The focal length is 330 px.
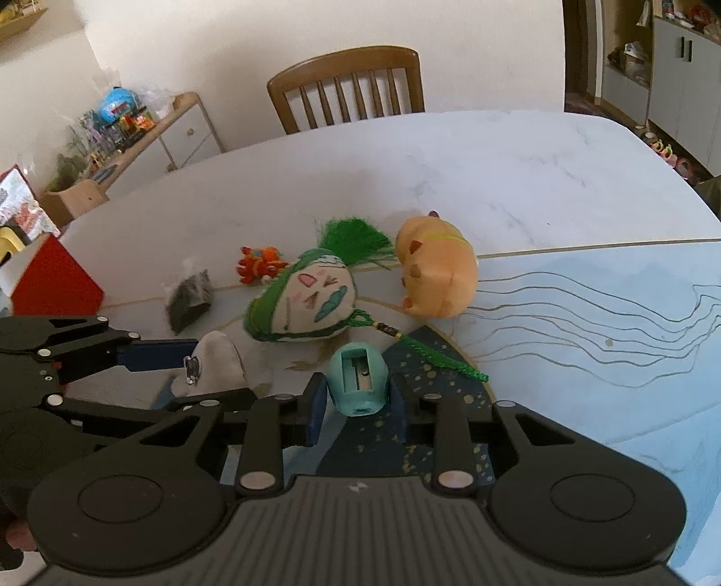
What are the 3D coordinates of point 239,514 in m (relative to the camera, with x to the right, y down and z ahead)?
(-0.019, 0.036, 0.046)

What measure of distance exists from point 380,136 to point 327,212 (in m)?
0.16

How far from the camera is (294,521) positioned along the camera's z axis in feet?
0.15

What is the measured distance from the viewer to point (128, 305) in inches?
11.77

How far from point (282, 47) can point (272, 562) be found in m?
1.17

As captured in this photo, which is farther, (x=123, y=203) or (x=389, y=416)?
(x=123, y=203)

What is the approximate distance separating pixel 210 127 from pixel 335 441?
47.66 inches

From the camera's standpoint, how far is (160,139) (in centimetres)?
76.1

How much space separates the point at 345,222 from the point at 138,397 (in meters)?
0.23

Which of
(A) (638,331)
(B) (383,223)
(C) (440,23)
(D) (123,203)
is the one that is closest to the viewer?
(A) (638,331)

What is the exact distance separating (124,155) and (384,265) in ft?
2.83

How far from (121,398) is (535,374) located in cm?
30.5

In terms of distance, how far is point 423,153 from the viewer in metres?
0.34

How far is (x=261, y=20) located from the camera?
2.442ft

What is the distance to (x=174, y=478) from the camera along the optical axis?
0.05 m

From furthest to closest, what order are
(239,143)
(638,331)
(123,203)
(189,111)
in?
1. (239,143)
2. (189,111)
3. (123,203)
4. (638,331)

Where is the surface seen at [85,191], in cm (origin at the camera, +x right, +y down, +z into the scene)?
(-61.2, -24.5, 55.0)

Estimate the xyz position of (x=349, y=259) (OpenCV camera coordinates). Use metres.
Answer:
(-0.005, -0.031, 0.258)

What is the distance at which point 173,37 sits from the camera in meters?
0.74

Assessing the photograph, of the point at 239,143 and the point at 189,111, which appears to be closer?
the point at 189,111

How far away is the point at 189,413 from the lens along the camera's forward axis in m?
0.08

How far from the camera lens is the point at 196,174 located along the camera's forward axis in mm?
461
